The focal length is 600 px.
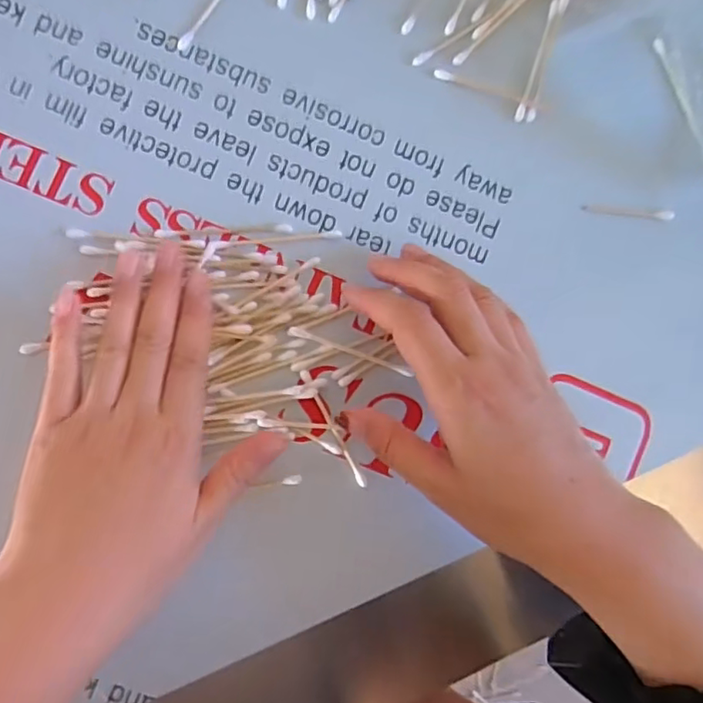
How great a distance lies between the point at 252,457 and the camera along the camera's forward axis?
288mm

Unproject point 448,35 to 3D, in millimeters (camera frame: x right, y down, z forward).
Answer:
(55, -179, 339)

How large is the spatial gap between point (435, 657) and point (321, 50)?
36.3 centimetres

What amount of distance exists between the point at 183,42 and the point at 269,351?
17.5 centimetres

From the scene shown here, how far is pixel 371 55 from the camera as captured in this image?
13.19 inches

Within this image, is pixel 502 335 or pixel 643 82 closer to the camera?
pixel 502 335

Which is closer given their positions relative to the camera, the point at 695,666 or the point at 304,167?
the point at 695,666

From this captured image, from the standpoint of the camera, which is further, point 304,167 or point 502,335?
point 304,167

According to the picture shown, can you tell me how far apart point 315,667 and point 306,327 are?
24.8 centimetres

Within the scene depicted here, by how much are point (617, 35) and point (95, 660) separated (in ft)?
1.355

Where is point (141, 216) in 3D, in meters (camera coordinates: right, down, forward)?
(-0.113, -0.073, 0.321)

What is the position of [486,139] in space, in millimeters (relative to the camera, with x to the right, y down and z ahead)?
(77, -121, 341)

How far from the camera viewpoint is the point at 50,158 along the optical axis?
31.7cm

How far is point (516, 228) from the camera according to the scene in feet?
1.119

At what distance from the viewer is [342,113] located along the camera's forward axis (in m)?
0.334

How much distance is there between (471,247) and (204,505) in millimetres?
198

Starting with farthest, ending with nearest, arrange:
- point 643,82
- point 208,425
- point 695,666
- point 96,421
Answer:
point 643,82
point 208,425
point 96,421
point 695,666

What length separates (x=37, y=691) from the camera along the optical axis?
0.735 feet

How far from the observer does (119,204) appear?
1.052 feet

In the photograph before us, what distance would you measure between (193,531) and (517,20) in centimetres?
32.5

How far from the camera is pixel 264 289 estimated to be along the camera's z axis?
0.324 metres

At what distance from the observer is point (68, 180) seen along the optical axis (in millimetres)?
318

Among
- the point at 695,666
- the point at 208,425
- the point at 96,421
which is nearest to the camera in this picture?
the point at 695,666
